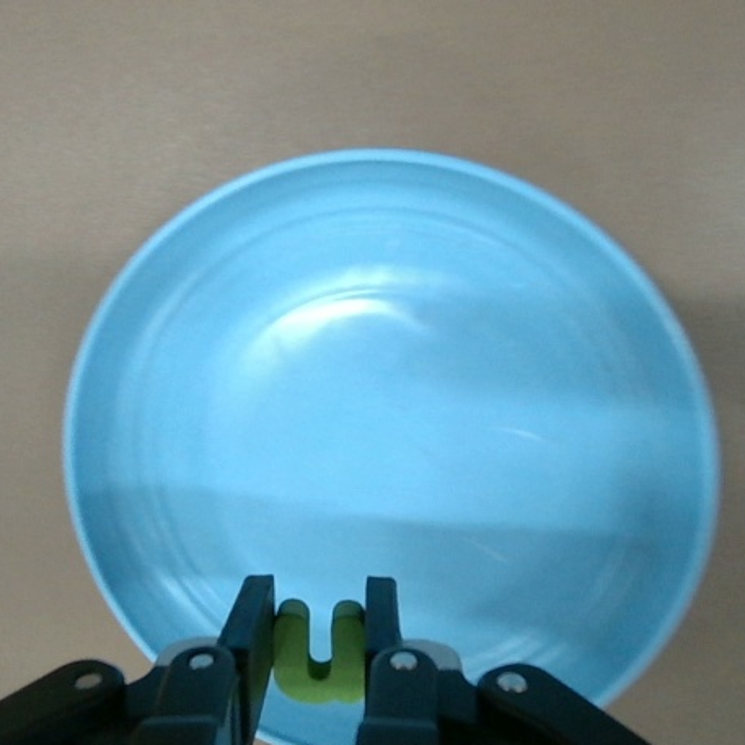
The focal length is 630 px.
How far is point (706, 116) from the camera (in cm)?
18.2
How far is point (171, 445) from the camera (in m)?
0.221
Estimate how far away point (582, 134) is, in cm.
18.8
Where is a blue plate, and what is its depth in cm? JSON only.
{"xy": [379, 362], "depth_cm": 20.7}
